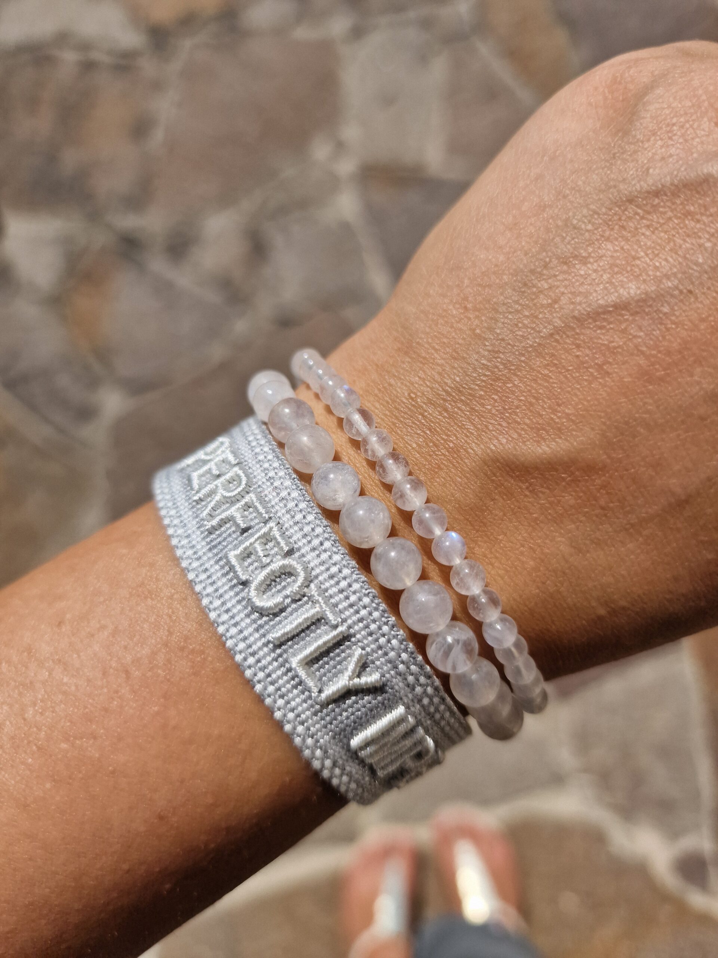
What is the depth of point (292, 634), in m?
0.092
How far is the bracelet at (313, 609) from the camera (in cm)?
10.1
